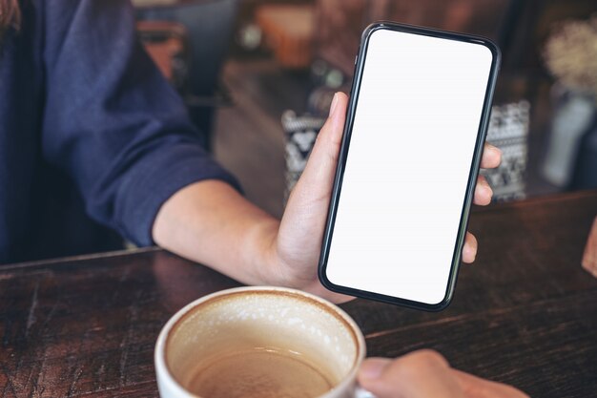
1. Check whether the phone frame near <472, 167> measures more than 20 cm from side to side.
no
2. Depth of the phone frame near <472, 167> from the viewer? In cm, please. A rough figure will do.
approximately 55 cm
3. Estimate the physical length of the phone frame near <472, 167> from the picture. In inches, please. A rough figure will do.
approximately 6 in
